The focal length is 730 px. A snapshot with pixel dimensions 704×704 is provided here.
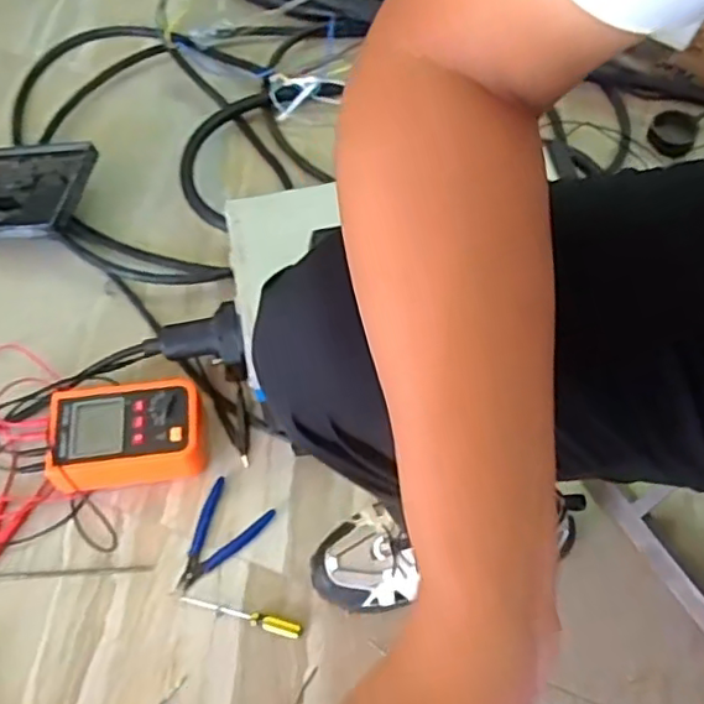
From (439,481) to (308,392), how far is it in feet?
0.372

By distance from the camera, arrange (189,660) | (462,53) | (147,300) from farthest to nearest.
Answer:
(147,300)
(189,660)
(462,53)

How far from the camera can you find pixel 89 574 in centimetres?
81.6

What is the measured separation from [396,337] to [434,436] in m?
0.042

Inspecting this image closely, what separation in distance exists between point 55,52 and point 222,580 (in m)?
0.967

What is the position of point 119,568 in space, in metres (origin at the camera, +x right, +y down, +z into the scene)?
(-0.253, 0.238, 0.819)

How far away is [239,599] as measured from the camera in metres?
0.787

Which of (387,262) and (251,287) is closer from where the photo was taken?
(387,262)

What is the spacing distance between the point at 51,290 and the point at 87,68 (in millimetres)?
414

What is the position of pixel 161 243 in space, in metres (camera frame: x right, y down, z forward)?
(-0.264, -0.152, 1.042)

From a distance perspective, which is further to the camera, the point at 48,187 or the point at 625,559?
the point at 48,187

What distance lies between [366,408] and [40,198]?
84.6cm

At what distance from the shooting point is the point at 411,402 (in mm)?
283

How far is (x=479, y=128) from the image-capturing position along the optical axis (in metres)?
0.288

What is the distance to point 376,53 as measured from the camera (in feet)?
0.963

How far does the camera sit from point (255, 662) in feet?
2.473

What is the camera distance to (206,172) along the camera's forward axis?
108.4 centimetres

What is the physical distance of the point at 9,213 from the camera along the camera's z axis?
3.487 feet

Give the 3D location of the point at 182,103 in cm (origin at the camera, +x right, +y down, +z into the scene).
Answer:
(-27.2, -40.4, 120.7)

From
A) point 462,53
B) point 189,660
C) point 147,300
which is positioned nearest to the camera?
point 462,53

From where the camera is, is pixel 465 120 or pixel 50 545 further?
pixel 50 545

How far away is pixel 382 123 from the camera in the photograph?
0.290 metres

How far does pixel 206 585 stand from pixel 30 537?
211mm
